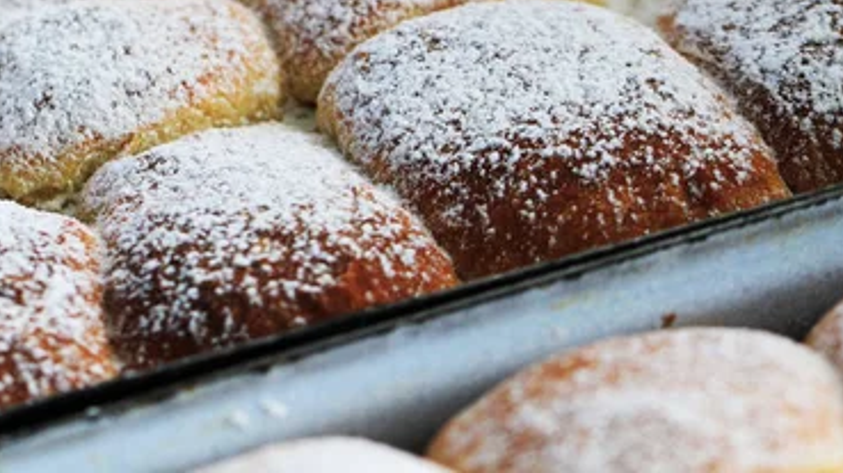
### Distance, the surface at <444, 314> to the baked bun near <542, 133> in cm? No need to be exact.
~5 centimetres

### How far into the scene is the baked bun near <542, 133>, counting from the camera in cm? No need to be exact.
~42 centimetres

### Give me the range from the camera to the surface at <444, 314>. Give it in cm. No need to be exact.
~38 centimetres

